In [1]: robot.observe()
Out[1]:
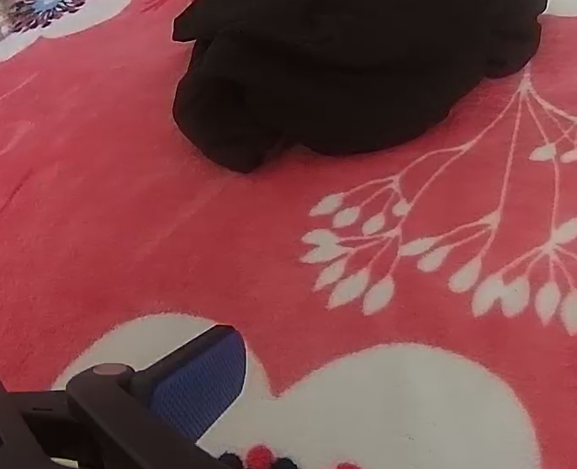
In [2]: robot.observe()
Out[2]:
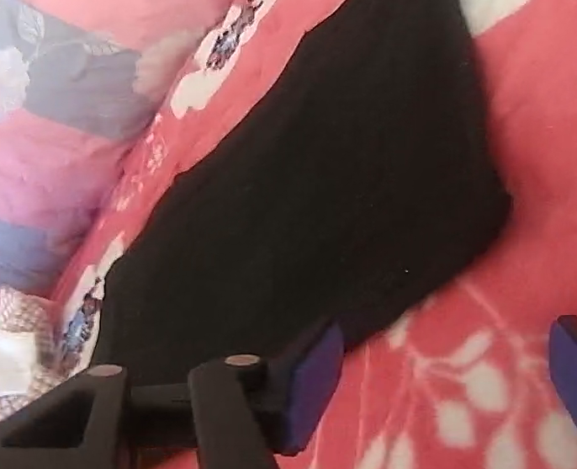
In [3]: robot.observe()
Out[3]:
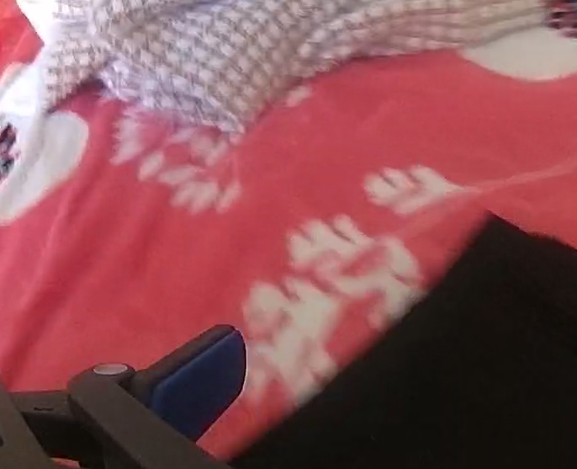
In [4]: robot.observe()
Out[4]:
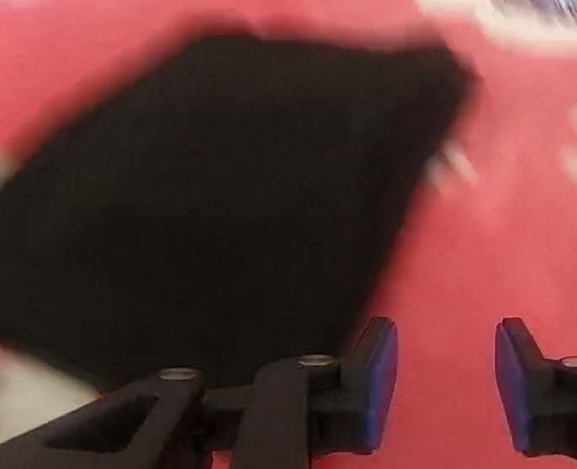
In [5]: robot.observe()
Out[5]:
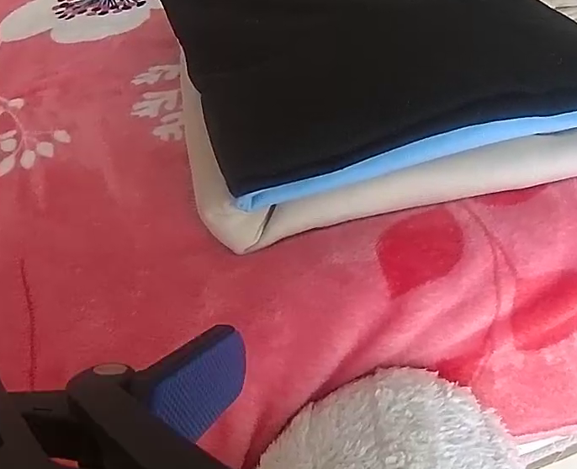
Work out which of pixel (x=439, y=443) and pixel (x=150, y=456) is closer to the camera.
pixel (x=150, y=456)
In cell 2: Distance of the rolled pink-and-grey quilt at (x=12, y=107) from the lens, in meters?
0.835 meters
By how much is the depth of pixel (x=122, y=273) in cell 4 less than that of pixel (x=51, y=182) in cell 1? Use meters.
0.109 meters
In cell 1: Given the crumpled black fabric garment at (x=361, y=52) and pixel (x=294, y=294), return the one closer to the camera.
pixel (x=294, y=294)
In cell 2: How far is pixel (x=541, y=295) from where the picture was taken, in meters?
0.161 meters
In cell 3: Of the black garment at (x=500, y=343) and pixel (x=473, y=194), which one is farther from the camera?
pixel (x=473, y=194)
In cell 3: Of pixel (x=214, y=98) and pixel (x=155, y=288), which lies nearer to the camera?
pixel (x=155, y=288)
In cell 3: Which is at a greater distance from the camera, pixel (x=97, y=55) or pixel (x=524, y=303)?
pixel (x=97, y=55)
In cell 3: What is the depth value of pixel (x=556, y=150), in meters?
0.306 meters
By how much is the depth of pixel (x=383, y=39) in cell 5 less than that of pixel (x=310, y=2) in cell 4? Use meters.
0.219 meters
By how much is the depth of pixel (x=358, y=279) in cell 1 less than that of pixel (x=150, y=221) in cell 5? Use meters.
0.058 meters
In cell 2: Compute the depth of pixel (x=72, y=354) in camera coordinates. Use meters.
0.682 meters
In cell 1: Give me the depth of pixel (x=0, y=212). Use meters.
0.355 meters
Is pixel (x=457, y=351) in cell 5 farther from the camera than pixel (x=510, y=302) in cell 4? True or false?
true
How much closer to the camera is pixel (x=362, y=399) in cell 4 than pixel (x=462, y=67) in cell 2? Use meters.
0.160 meters
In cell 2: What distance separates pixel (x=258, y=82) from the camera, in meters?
0.546 meters
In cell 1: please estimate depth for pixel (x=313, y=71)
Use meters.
0.313 meters
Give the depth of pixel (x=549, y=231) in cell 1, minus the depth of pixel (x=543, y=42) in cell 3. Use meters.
-0.118 meters
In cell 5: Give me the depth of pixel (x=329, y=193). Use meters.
0.294 meters
